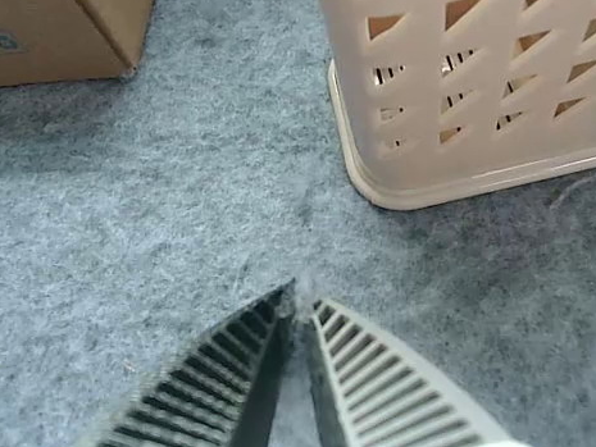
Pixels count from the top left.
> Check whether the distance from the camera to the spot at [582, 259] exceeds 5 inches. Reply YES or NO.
YES
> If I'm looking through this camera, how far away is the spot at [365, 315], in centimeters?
The depth is 17.2 centimeters.
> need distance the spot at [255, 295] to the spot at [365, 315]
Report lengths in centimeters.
Roughly 3.5 centimeters in a straight line.
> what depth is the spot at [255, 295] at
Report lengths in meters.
Its depth is about 0.183 meters.
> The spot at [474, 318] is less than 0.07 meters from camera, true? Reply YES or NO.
NO
